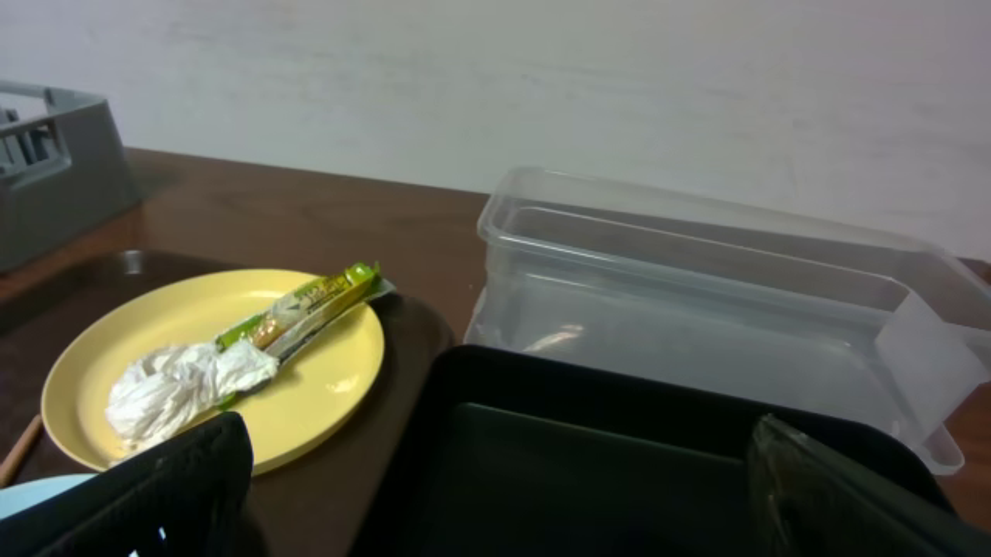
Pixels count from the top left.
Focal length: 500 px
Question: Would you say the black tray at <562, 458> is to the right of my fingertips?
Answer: yes

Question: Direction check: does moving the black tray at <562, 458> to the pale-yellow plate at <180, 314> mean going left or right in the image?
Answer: left

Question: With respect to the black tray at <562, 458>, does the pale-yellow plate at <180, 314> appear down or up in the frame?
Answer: up

